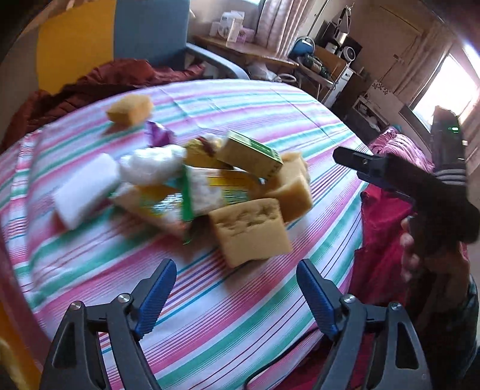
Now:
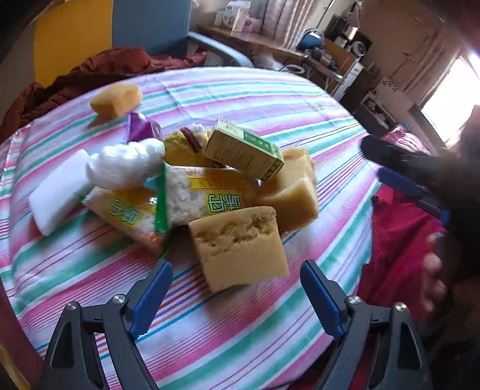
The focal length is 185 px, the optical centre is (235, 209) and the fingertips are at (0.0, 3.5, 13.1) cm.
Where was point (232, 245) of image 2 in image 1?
[246, 228]
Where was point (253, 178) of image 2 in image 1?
[257, 177]
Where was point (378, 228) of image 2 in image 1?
[367, 219]
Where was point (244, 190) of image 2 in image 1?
[250, 187]
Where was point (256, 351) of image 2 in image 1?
[269, 323]
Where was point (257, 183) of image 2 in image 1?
[260, 181]
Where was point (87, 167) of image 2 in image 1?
[119, 167]
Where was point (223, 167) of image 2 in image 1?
[233, 169]
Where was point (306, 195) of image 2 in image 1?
[301, 189]
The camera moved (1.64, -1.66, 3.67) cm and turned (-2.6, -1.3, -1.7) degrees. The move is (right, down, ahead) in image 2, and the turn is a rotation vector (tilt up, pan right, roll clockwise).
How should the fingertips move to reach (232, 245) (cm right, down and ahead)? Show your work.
Same point in image 1: (246, 228)
Lens distortion: small
Corrected for the turn = (246, 228) rotated by (2.6, 1.3, 1.7) degrees = (250, 220)
Shift in y = 220 - 245 = -25 px
Pixels from centre = 220 - 209 = 11 px
Depth = (focal length · move down - pixels from centre · move ahead) / shift = (185 · (-1.66) - 11 · 3.67) / (-25) = (-307.1 - 40.37) / (-25) = -347.47 / (-25) = 13.9 cm
Right of the camera = (x - centre x) · depth / focal length = (232 - 235) · 13.9 / 185 = -0.2 cm
Down from the camera = (y - centre y) · depth / focal length = (245 - 209) · 13.9 / 185 = 2.7 cm
From the fingertips = (right, down, depth) - fingertips = (-0.2, 2.7, 13.9) - (0.0, 3.5, 13.1) = (-0.2, -0.8, 0.8) cm
Is that point where the fingertips would close? maybe
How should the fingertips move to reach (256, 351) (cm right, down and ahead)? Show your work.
Same point in image 1: (269, 323)
Lens distortion: too large to triangulate
Depth by eye ≈ 12.9 cm
Right of the camera ≈ 1.9 cm
Down from the camera ≈ 12.7 cm
From the fingertips = (right, down, depth) - fingertips = (1.9, 12.7, 12.9) - (0.0, 3.5, 13.1) = (1.9, 9.2, -0.2) cm
Is that point where the fingertips would close? no
